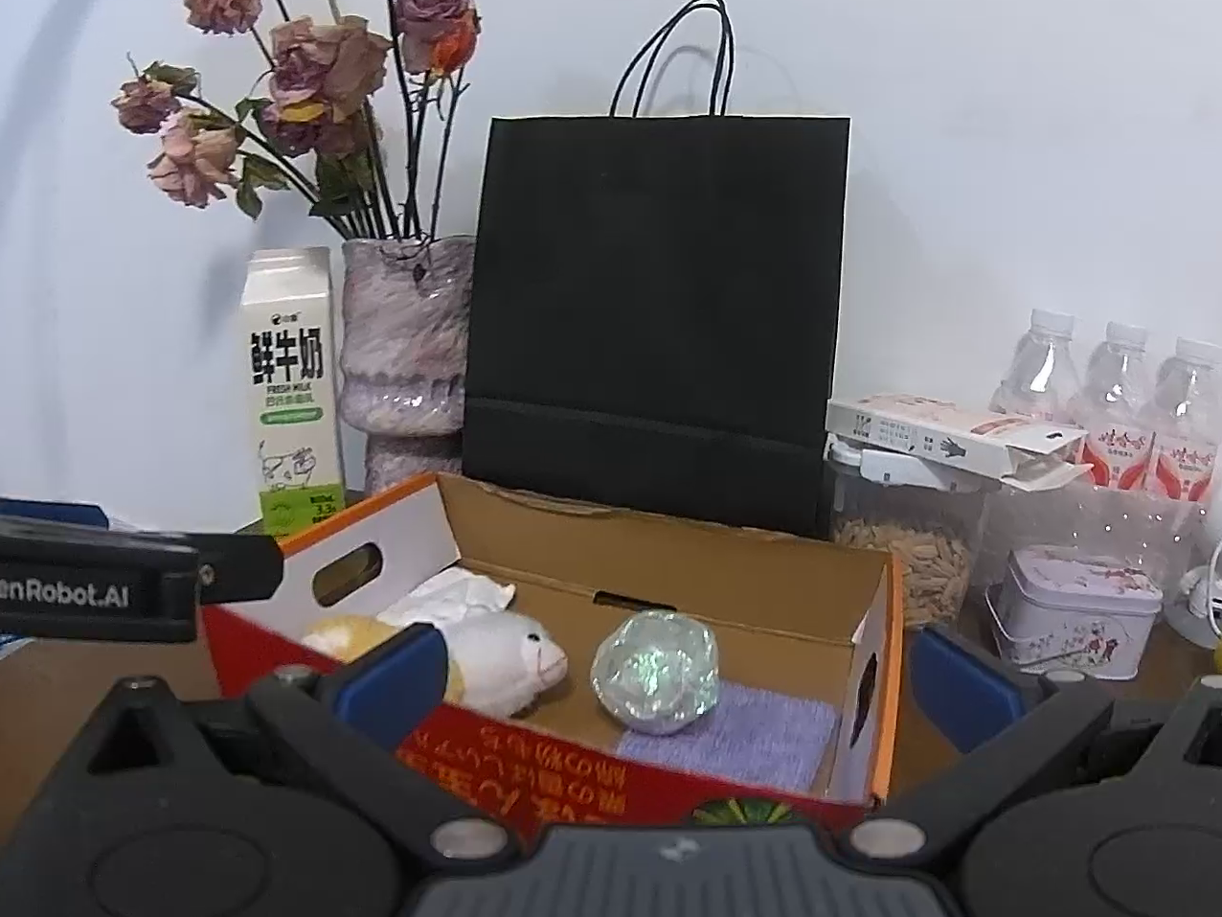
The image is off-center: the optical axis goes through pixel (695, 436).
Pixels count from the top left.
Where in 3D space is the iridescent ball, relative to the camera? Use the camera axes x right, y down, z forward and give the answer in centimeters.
(-1.2, 9.3, 31.0)
